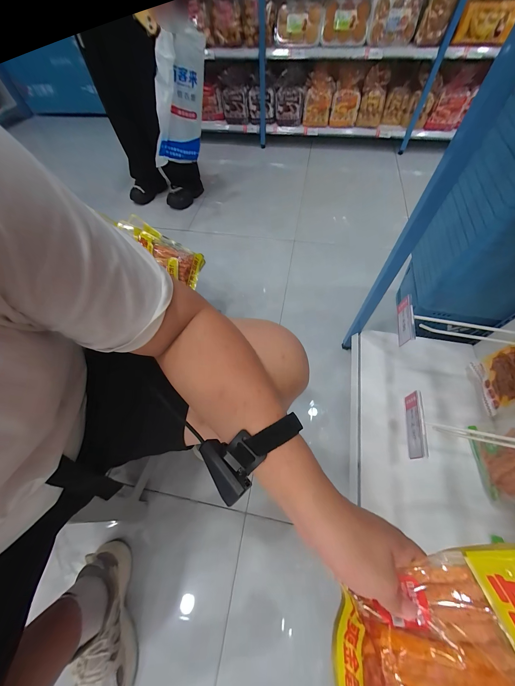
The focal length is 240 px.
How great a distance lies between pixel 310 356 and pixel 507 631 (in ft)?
2.312

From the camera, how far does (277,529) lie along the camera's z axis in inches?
24.98

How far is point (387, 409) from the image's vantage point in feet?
2.194

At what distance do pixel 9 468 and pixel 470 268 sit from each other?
872 mm

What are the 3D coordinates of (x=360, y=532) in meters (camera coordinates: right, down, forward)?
(0.088, 0.162, 0.201)

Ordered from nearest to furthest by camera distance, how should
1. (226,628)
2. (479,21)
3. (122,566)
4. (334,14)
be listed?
(226,628)
(122,566)
(479,21)
(334,14)

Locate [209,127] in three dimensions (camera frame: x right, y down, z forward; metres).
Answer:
(-0.331, -1.489, 1.629)

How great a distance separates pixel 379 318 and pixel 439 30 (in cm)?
161.4

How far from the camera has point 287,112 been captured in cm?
156.6

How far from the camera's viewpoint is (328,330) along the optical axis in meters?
0.932

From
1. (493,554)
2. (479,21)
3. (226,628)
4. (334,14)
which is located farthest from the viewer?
(334,14)

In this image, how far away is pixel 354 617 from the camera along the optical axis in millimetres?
227

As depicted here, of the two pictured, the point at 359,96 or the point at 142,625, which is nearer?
the point at 142,625

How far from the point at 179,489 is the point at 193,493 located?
1.71 inches

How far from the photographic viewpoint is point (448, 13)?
1.198 metres

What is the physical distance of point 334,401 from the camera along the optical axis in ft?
2.530

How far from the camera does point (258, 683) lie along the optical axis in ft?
1.605

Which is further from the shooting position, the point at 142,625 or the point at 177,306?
the point at 142,625

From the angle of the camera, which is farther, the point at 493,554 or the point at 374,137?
the point at 374,137

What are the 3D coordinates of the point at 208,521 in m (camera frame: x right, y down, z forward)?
(-0.135, 0.496, 0.655)

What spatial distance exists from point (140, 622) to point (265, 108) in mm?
2346

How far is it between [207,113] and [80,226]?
1908mm

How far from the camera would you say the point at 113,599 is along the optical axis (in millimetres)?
514
